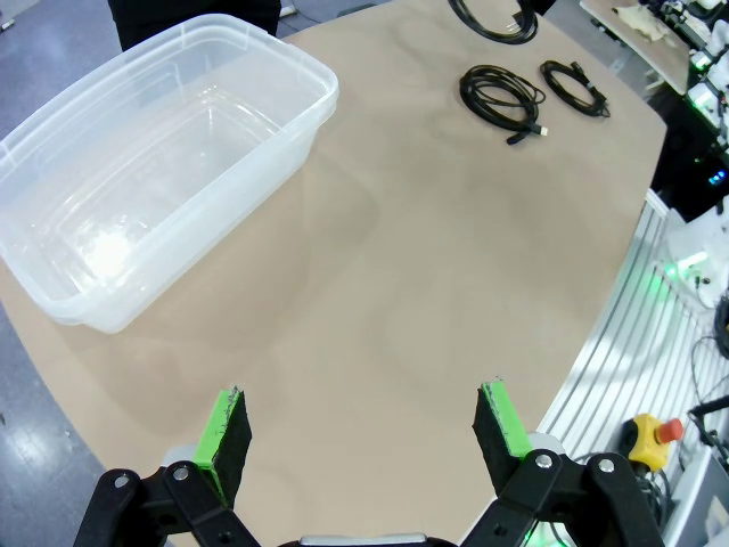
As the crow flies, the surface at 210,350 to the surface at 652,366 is 75.8 centimeters.
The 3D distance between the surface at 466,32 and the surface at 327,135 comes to 42.9 centimeters.
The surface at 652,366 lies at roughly 64.5 centimeters from the camera.
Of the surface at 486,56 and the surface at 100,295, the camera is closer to the surface at 100,295.
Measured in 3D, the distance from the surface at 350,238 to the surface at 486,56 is 48.8 centimeters.
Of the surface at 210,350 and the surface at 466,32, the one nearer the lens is the surface at 210,350.
